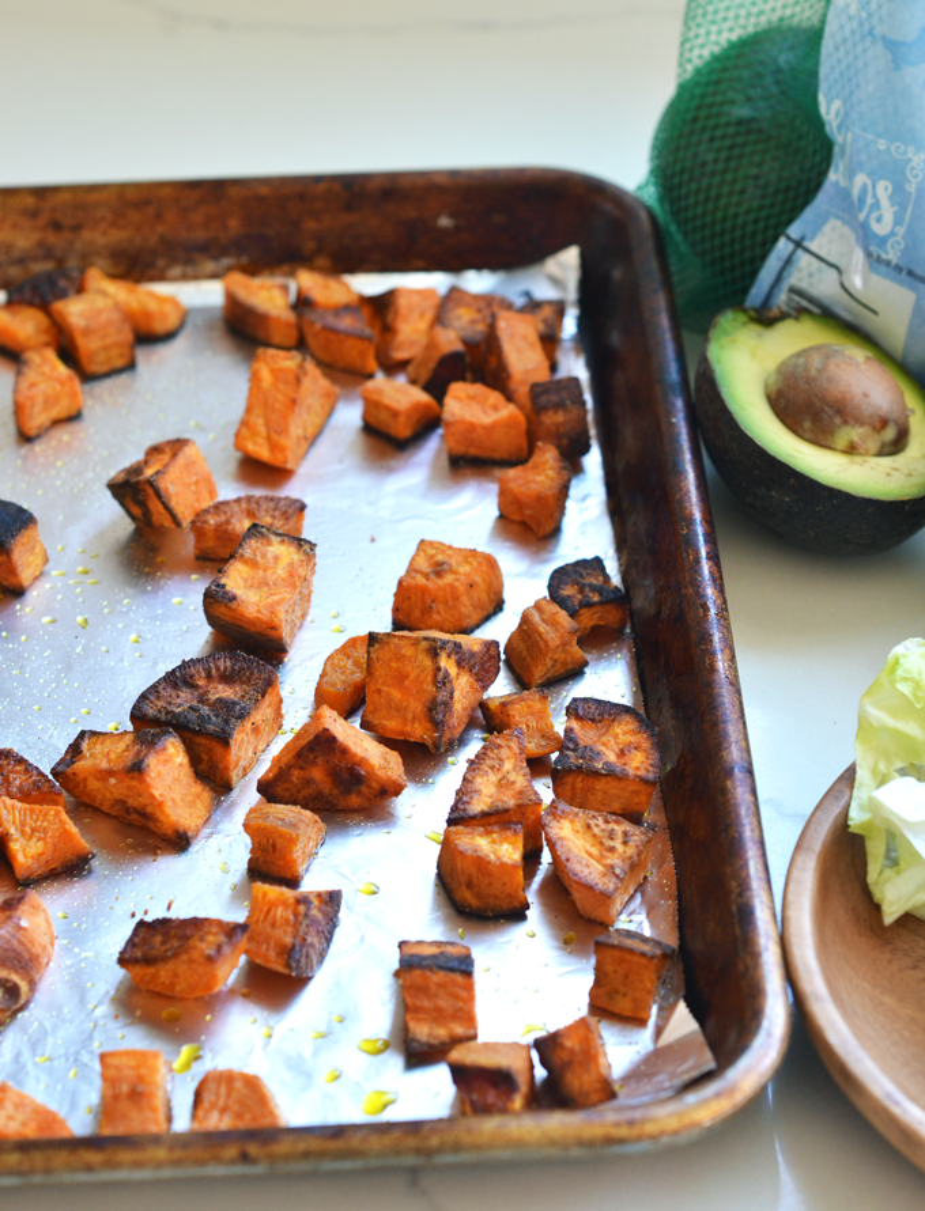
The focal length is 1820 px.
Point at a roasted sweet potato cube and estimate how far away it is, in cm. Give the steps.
Position in the image: (138, 780)
Edge pixels: (67, 749), (211, 813)
Size in pixels = √((211 − 67)² + (813 − 749)²) = 158 px
Real size ≈ 3.8 cm
Depth = focal length × real size ÷ size in pixels = 1820 × 3.8 ÷ 158 = 43.8 cm
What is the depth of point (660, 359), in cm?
53.0
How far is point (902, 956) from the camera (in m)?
0.41
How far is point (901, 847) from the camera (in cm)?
41.6
